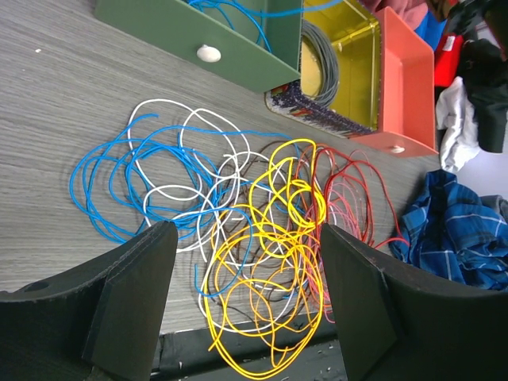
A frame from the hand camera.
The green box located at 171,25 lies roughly 19cm from the fingertips.
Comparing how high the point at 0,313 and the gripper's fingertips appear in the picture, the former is lower.
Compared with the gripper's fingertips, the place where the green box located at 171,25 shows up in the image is higher.
